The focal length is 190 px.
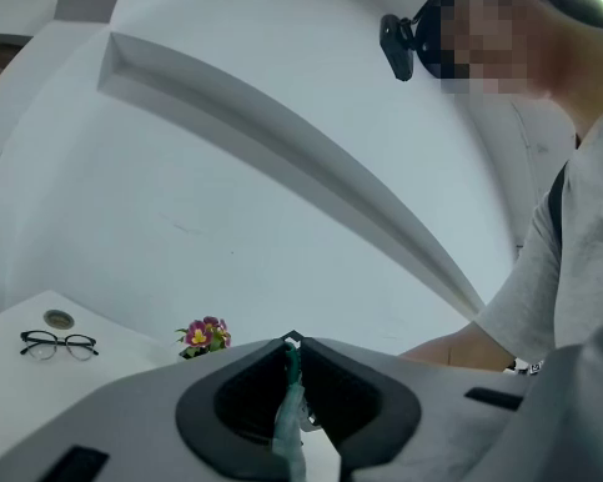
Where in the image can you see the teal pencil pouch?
(294, 433)

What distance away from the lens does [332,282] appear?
0.735m

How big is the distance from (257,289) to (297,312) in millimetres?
178

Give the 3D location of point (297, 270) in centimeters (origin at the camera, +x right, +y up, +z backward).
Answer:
(-1.3, -10.6, -67.0)

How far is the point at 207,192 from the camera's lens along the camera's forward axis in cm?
54.5

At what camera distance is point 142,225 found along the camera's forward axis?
458mm

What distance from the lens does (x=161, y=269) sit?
0.479m

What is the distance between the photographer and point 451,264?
980mm

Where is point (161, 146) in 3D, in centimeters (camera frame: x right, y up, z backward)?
(-44.0, 30.5, -47.9)

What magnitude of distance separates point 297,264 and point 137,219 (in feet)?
1.783

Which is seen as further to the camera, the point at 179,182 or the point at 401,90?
the point at 401,90

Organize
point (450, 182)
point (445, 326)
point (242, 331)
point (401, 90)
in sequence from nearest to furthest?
point (242, 331)
point (401, 90)
point (450, 182)
point (445, 326)

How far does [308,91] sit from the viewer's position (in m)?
0.527

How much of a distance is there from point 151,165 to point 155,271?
33.0cm

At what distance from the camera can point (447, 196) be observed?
903mm

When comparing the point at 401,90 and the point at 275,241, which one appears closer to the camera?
the point at 275,241

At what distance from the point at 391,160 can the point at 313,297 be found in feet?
2.027

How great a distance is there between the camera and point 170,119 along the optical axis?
485mm
